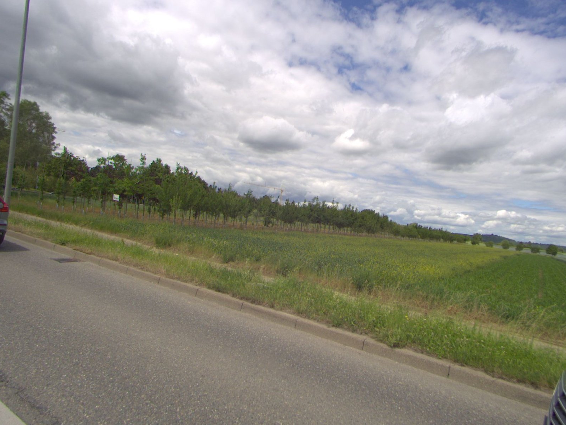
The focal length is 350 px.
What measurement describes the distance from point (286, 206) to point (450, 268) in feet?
95.3

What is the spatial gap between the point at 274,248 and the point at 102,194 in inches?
905

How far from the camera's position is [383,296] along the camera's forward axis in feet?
38.7

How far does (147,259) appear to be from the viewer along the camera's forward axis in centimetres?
773

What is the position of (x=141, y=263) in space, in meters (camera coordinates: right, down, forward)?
(-2.92, 1.01, 7.35)

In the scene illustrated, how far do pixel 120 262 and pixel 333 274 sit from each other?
7740 millimetres

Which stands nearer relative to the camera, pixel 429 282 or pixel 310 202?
pixel 429 282

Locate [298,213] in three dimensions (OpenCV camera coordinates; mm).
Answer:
(2204, 182, 49450)

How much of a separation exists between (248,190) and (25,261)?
4646cm

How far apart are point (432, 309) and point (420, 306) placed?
1.26 feet

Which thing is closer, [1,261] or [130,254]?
[1,261]

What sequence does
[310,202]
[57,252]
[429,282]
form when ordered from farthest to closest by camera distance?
[310,202] → [429,282] → [57,252]

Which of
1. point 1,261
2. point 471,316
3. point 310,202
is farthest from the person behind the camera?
point 310,202

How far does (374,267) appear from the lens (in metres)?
13.7

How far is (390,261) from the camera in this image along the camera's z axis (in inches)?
737

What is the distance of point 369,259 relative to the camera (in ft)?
59.2

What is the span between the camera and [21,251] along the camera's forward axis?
8.19 m

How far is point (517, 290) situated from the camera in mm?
15955

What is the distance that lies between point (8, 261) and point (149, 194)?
36.1 m

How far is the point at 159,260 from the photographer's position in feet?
25.5

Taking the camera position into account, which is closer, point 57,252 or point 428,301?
point 57,252

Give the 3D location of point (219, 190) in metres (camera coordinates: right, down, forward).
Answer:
(-8.12, -2.75, 45.59)

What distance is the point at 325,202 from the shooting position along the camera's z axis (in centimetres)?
5983
